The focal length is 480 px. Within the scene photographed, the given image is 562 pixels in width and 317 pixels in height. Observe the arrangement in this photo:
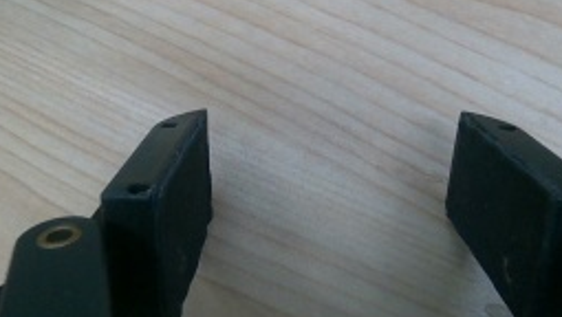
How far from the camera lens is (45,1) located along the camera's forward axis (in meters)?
0.137

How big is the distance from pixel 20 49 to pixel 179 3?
45 mm

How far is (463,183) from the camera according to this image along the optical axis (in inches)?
3.48

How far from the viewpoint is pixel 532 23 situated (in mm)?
131

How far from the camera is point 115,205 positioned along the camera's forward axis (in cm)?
6.6

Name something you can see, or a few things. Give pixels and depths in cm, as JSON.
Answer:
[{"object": "bare light wooden worktop", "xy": [347, 29], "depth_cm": 13.1}]

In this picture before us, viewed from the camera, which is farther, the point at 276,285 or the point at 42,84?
the point at 42,84

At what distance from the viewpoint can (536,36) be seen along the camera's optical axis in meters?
0.129

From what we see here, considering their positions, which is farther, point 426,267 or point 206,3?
point 206,3

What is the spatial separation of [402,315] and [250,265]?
0.109 feet

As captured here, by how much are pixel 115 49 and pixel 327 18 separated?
0.059m

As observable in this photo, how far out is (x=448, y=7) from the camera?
133mm

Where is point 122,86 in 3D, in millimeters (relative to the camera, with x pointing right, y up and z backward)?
(-41, 19, -124)

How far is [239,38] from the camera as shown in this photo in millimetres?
130

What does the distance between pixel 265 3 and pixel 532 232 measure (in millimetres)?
95

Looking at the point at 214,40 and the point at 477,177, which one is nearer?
the point at 477,177

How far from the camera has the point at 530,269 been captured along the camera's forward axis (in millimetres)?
70

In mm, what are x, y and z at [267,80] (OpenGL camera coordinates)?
(-3, 21, -124)
